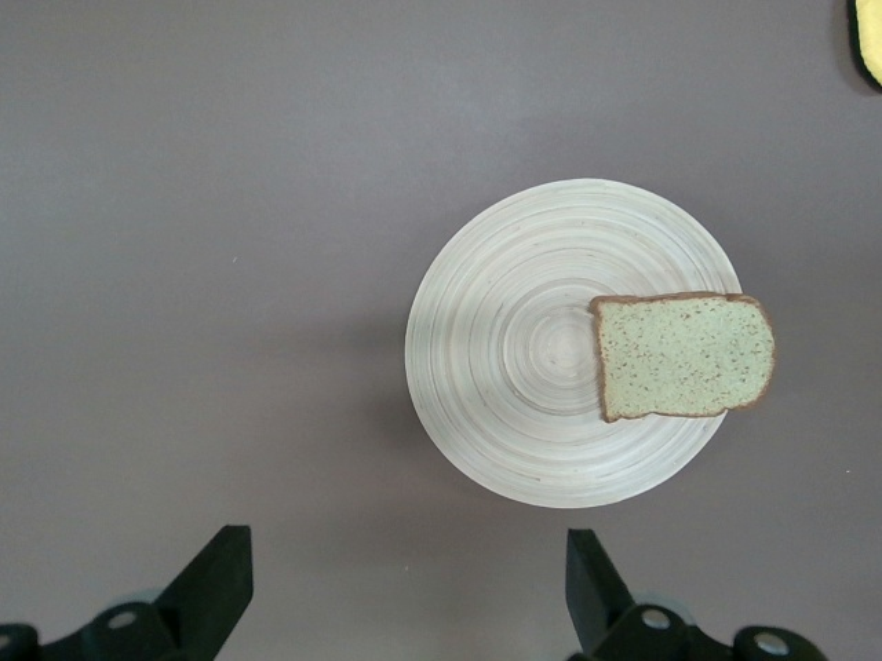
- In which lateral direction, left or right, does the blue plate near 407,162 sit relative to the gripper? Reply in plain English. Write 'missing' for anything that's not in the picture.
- missing
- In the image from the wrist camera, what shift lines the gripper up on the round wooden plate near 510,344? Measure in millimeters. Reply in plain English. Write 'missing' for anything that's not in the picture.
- The move is 70 mm to the right and 25 mm up.
